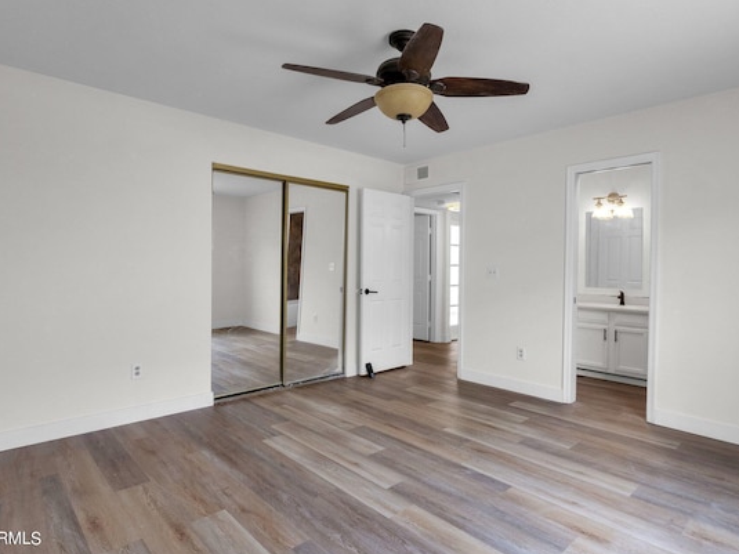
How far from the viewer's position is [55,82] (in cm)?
305

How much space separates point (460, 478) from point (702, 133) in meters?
2.98

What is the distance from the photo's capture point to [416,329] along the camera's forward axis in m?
7.17

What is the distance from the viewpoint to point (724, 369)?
3.05 m

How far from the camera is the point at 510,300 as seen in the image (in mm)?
4303

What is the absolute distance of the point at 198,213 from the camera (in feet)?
12.2

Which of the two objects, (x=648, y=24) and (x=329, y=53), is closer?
(x=648, y=24)

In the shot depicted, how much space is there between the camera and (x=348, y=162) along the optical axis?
15.7 feet

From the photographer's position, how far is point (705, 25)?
2.18 meters

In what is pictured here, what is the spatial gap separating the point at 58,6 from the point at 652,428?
181 inches

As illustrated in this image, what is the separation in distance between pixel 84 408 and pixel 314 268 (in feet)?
7.40

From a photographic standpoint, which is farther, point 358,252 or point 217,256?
point 358,252

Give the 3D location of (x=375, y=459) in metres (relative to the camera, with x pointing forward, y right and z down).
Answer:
(2.78, 0.04, 1.15)

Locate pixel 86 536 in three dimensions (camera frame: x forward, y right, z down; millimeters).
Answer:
(2024, -1263, 1160)

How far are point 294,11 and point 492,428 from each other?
301 centimetres

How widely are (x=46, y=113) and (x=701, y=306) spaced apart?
15.8ft

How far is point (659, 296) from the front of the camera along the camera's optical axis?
3.33 m

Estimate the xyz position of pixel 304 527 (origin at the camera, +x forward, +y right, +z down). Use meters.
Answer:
(2.08, -0.30, 1.17)

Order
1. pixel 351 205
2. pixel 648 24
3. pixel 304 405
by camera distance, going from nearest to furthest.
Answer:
pixel 648 24 → pixel 304 405 → pixel 351 205

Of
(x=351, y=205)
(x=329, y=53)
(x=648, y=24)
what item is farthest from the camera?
(x=351, y=205)

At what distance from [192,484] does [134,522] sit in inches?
14.9

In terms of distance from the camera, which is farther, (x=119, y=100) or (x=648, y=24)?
(x=119, y=100)

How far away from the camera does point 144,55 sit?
2703 mm
